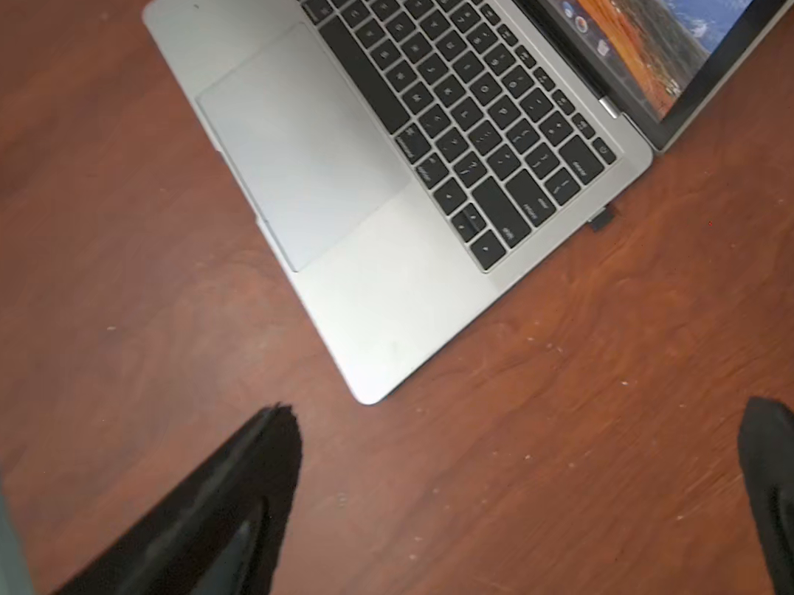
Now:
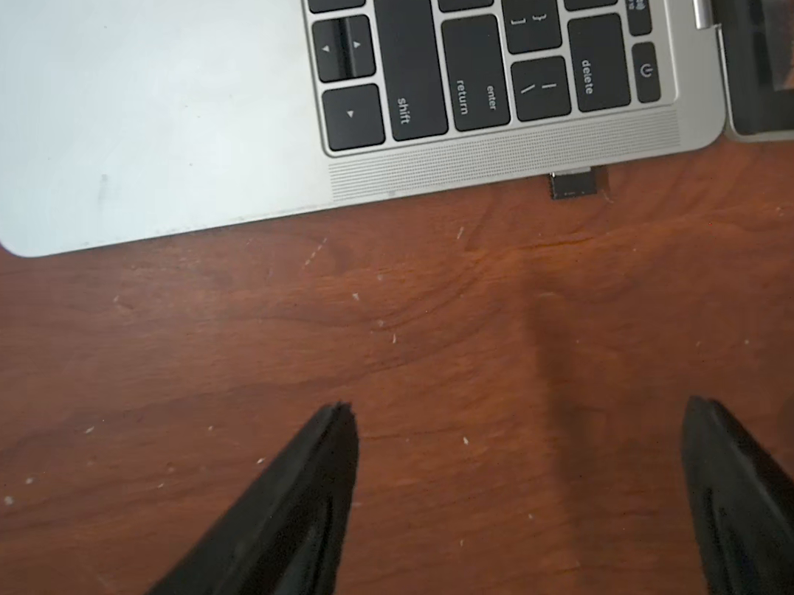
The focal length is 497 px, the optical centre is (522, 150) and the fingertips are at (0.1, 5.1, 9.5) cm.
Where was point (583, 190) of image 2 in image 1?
[608, 220]
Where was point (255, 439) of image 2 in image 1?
[519, 445]
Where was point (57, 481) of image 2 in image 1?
[433, 530]
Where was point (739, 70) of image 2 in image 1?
[645, 122]
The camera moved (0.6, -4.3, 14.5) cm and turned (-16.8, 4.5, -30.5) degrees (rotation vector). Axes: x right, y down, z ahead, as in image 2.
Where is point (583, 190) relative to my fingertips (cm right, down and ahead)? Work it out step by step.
In image 1: (608, 220)
Lens distortion: small
Without the rotation = (608, 220) rotated by (16.8, -4.5, 30.5) degrees = (560, 103)
Disparity in y = 103 - 190 = -87 px
Pixels from centre = 103 - 150 = -47 px
Depth = (focal length · move down - pixels from centre · move ahead) / disparity = (497 · (-4.3) - (-47) · 14.5) / (-87) = (-2137.1 - (-681.5)) / (-87) = -1455.6 / (-87) = 16.7 cm
Right of the camera ≈ 2.1 cm
Down from the camera ≈ 1.2 cm
Offset = (right, down, depth) - fingertips = (2.1, 1.2, 16.7) - (0.1, 5.1, 9.5) = (2.0, -3.9, 7.2) cm
Between the fingers? no
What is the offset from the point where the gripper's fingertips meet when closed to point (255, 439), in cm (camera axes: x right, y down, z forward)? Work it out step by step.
In image 1: (519, 445)
Lens distortion: small
Without the rotation = (519, 445) rotated by (16.8, -4.5, 30.5) degrees = (384, 235)
Disparity in y = 235 - 439 = -204 px
Pixels from centre = 235 - 150 = 85 px
Depth = (focal length · move down - pixels from centre · move ahead) / disparity = (497 · (-4.3) - 85 · 14.5) / (-204) = (-2137.1 - 1232.5) / (-204) = -3369.6 / (-204) = 16.5 cm
Right of the camera ≈ -8.8 cm
Down from the camera ≈ 9.0 cm
Offset = (right, down, depth) - fingertips = (-8.8, 9.0, 16.5) - (0.1, 5.1, 9.5) = (-8.9, 3.9, 7.0) cm
Between the fingers? no
